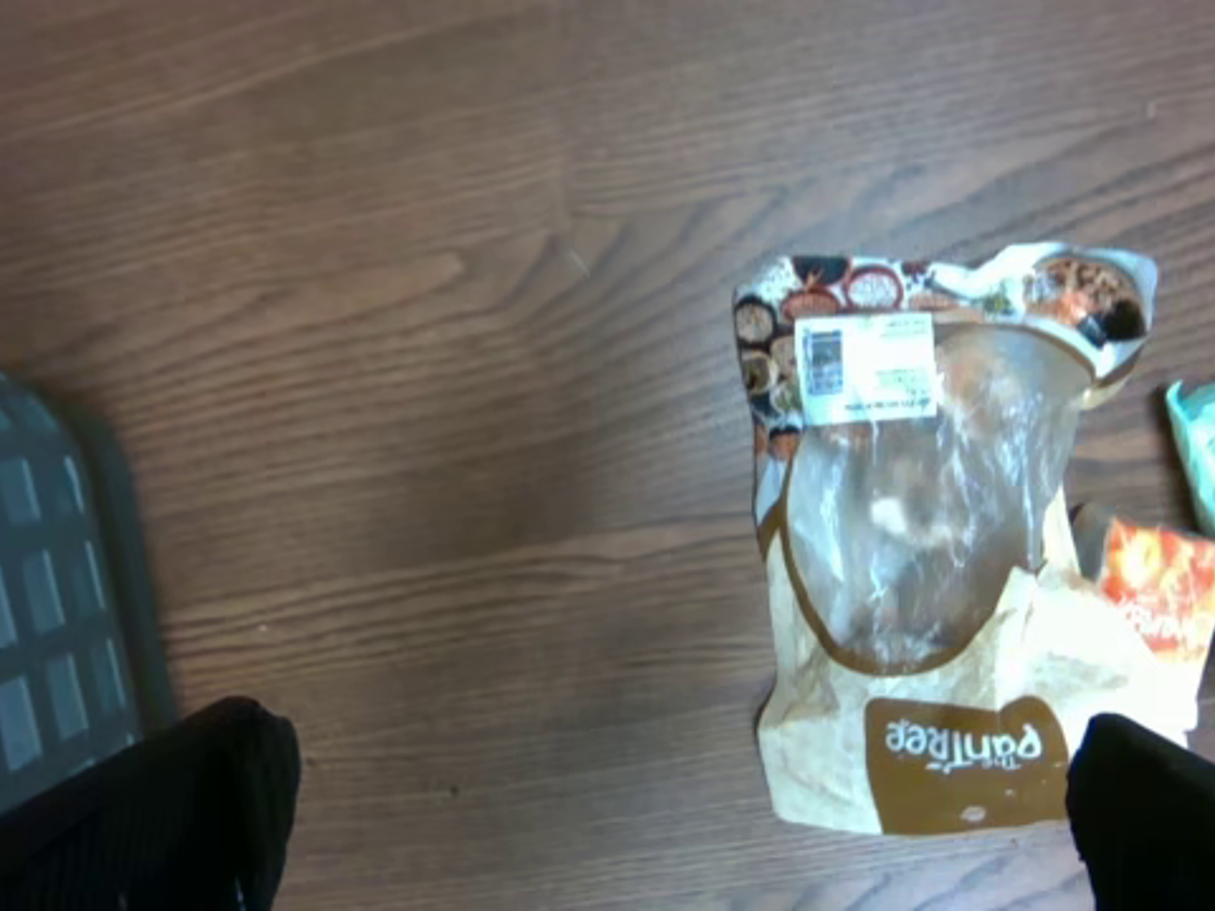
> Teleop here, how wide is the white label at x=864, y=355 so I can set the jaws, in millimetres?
46 millimetres.
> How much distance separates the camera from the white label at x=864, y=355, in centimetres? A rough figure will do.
29 centimetres.
